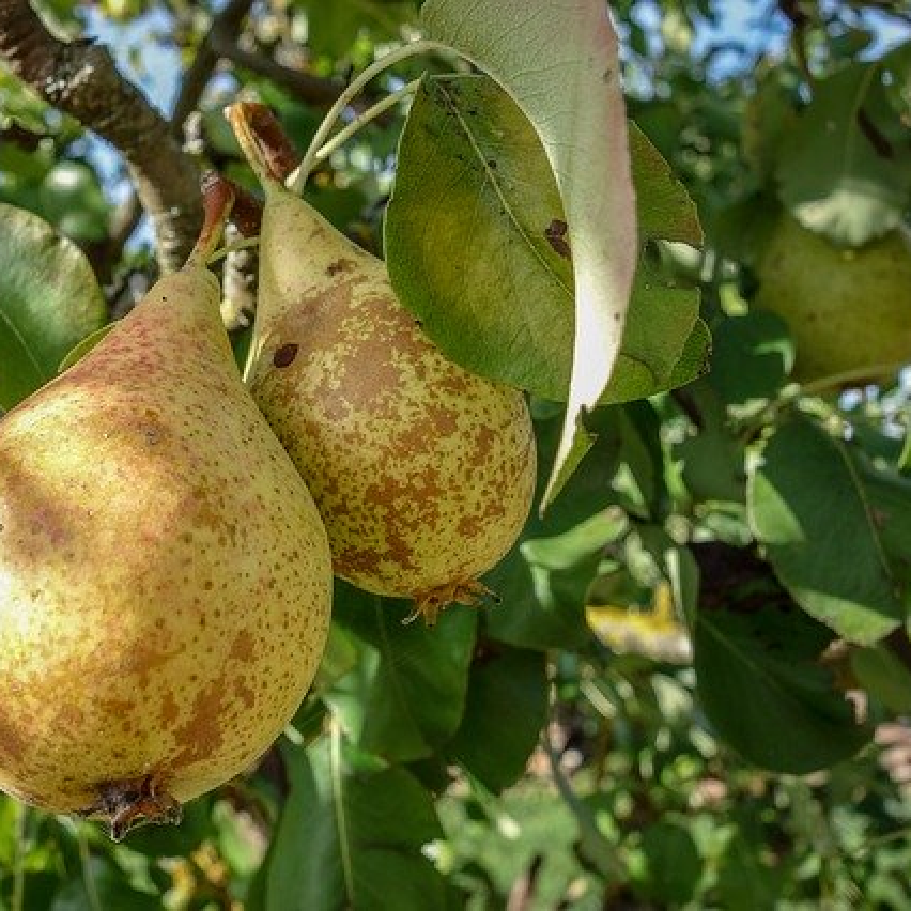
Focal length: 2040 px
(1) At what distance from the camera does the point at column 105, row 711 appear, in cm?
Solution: 30.0 cm
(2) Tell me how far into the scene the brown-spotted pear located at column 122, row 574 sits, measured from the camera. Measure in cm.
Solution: 30.2 cm
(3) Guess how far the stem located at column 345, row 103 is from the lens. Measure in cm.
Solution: 37.3 cm
